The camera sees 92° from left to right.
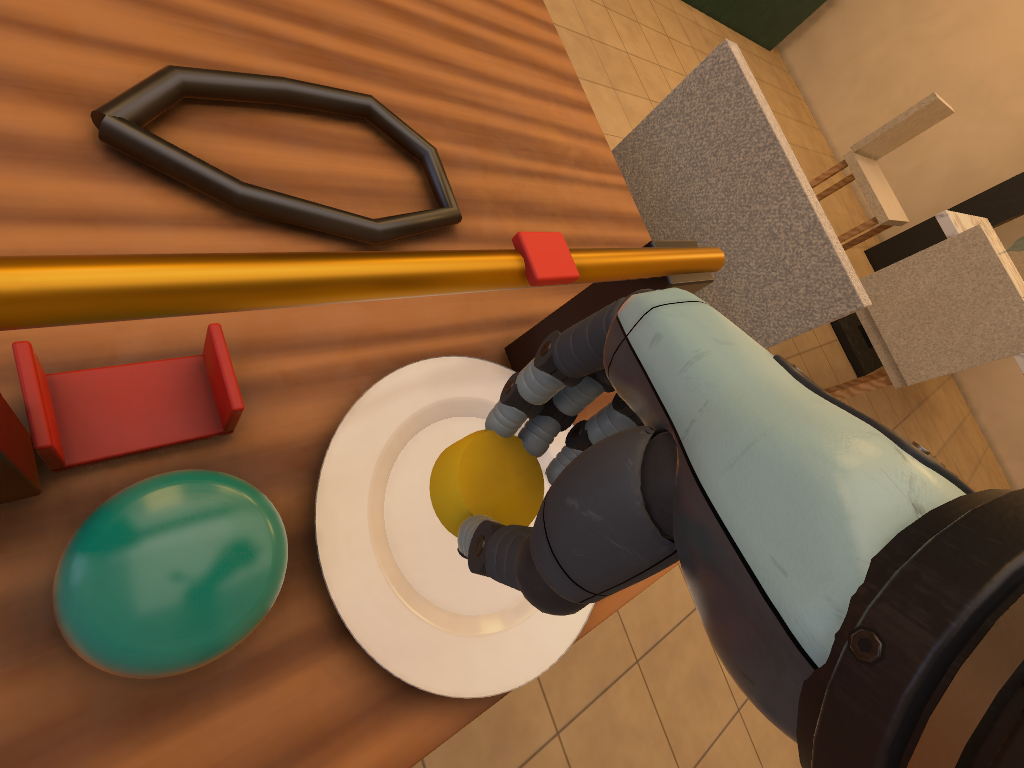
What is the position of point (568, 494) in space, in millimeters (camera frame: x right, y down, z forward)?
(12, 24, 107)

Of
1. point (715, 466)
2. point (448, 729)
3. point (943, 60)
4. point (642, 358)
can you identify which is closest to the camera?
point (715, 466)

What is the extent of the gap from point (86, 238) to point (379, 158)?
25.2 cm

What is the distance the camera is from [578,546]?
0.105m

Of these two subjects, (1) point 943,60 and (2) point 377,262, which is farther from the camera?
(1) point 943,60

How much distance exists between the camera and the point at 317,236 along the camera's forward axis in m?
0.413

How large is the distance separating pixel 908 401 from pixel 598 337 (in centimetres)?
426.8

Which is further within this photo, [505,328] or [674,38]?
[674,38]

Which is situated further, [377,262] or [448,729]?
[448,729]

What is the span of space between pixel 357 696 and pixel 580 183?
0.616 meters

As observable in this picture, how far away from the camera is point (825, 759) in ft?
0.188

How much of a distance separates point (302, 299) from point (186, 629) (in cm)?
17.4

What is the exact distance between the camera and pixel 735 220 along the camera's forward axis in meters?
0.829

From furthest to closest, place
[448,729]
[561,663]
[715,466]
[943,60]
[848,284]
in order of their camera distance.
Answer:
1. [943,60]
2. [561,663]
3. [848,284]
4. [448,729]
5. [715,466]

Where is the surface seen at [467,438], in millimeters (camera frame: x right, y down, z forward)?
(-18, 22, 195)

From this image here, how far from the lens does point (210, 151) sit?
0.386 meters

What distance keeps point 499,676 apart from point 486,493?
0.236 metres

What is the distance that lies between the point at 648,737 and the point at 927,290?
190.7 cm

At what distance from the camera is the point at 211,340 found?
0.951 ft

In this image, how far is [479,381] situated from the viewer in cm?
43.5

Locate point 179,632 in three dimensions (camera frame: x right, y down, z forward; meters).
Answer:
(-0.156, 0.117, 0.232)

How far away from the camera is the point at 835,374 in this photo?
2.874 m

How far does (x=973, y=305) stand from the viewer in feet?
6.001
